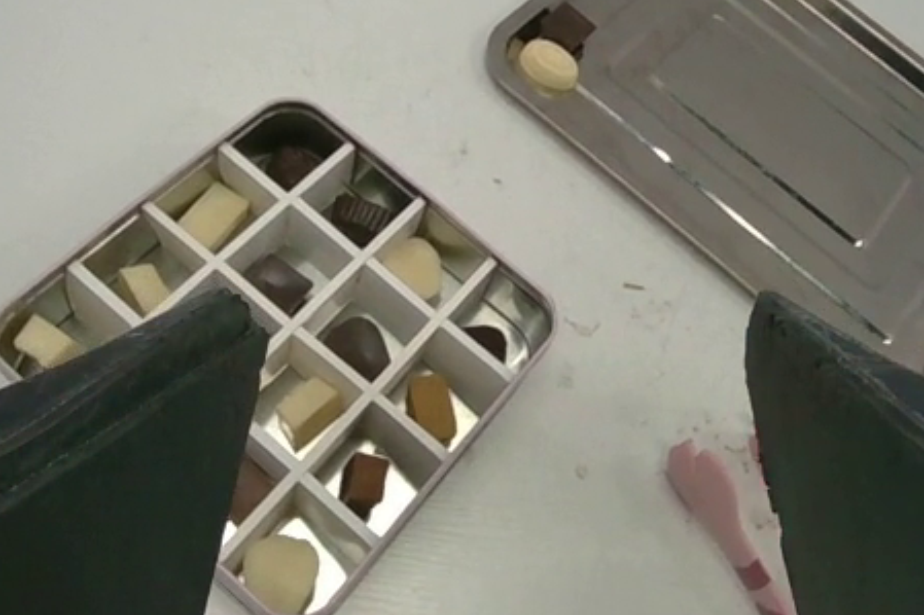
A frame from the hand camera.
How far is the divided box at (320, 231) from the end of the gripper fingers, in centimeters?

27.5 centimeters

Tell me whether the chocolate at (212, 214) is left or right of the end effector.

Left

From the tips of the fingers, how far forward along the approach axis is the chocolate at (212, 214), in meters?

0.176 meters

